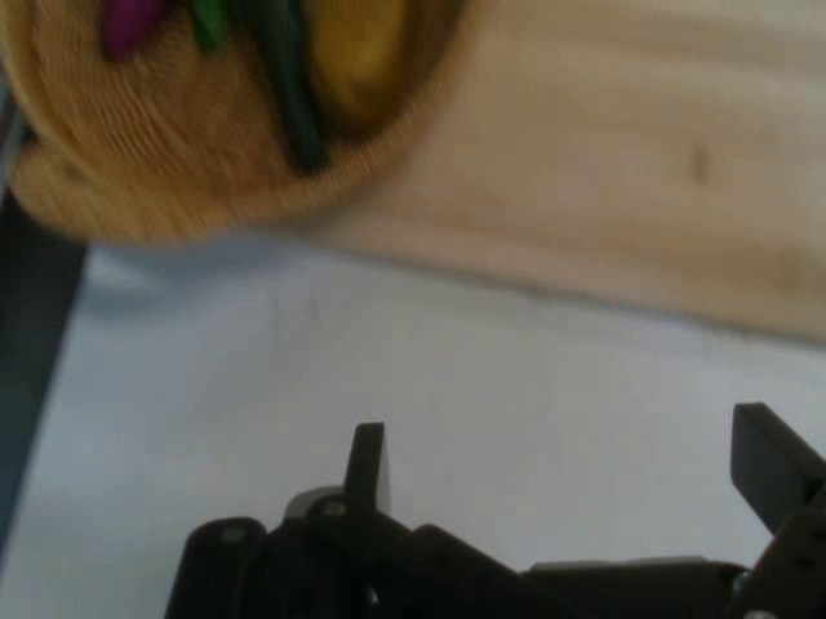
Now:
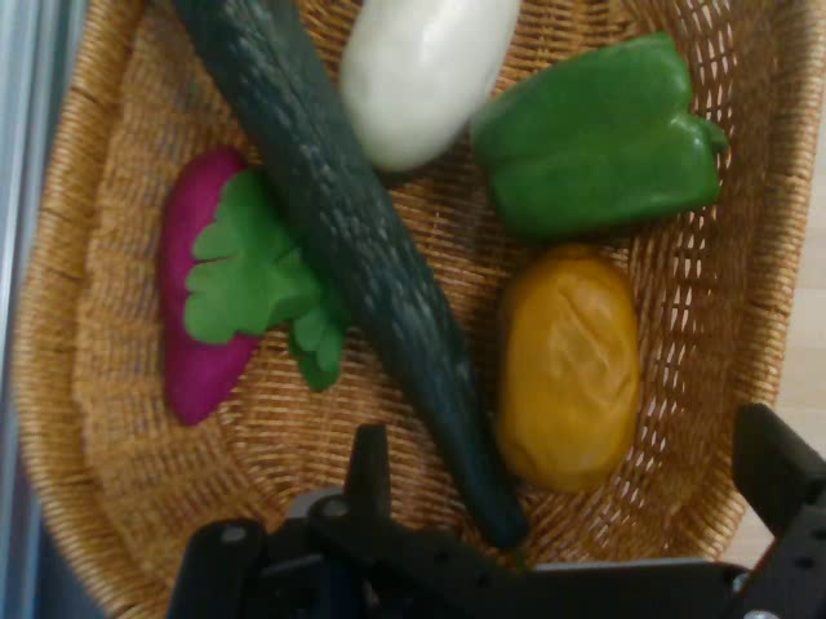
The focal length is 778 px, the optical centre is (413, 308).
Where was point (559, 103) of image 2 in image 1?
out of view
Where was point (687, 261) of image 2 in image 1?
out of view
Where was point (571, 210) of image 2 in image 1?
out of view
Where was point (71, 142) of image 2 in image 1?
out of view
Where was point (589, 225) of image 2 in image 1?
out of view
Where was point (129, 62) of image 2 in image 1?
out of view
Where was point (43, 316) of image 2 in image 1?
out of view
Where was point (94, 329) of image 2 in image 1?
out of view
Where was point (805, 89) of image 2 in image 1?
out of view
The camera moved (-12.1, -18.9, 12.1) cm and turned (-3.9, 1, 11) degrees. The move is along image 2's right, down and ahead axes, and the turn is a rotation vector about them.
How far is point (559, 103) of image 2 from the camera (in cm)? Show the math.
Same point in image 1: out of view, so can't triangulate
Depth ≈ 27.5 cm
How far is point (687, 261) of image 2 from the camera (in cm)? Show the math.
Same point in image 1: out of view, so can't triangulate
Depth ≈ 30.8 cm
